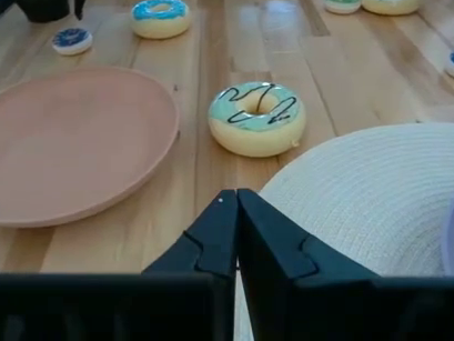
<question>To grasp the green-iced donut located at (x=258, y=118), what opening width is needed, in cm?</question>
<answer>I'd estimate 8.2 centimeters.</answer>
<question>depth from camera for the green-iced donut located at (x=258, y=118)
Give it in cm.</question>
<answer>That's 29.5 centimeters.</answer>
